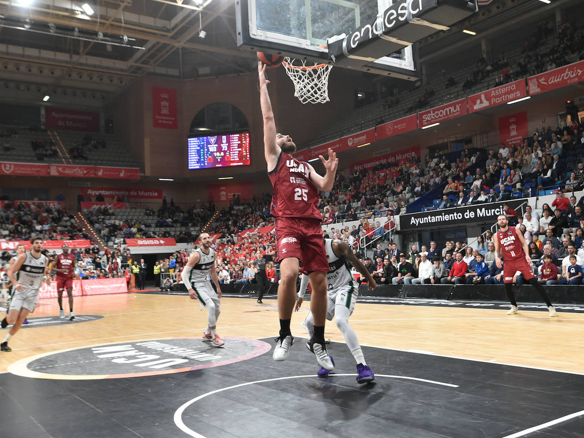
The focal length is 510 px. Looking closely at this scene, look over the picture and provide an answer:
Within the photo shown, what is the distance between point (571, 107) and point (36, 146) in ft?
108

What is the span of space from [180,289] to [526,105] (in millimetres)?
19614

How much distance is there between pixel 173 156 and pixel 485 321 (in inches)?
1222

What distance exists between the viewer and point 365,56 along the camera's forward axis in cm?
778

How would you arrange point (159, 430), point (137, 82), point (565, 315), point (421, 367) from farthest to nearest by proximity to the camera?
1. point (137, 82)
2. point (565, 315)
3. point (421, 367)
4. point (159, 430)

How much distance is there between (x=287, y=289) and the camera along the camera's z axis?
4503mm

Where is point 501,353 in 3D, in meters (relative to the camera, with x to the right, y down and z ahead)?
(2.47, 1.58, 6.02)

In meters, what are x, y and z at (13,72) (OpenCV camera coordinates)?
(-19.24, -10.12, 35.09)

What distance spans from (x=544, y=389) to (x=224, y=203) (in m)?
35.9

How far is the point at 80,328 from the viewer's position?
1092cm

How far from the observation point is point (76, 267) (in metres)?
27.7

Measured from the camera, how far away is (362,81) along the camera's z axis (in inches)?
1381

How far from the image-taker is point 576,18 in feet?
75.3

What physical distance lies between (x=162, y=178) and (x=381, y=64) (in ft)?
100

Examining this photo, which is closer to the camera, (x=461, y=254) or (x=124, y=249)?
(x=461, y=254)

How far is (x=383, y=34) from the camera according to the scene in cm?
732

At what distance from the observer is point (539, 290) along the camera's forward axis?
9.58m

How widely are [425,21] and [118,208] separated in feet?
112

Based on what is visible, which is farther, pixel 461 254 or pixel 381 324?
pixel 461 254

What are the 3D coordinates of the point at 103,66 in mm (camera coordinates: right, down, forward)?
(-12385, -10008, 33337)

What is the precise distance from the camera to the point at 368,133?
2808 centimetres

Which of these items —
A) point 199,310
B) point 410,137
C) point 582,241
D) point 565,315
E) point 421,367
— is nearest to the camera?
point 421,367

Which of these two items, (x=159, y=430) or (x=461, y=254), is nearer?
(x=159, y=430)
